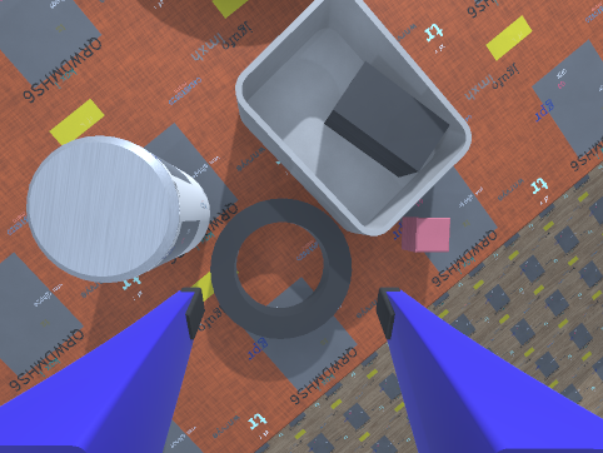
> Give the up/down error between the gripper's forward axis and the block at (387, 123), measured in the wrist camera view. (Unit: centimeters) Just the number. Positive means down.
-4.7
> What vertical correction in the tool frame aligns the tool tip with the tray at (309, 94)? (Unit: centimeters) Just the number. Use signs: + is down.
-6.5
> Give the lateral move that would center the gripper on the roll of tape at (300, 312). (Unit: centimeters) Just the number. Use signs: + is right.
+0.9
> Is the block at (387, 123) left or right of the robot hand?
right
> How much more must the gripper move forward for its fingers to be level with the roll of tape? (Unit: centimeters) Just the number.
10.4
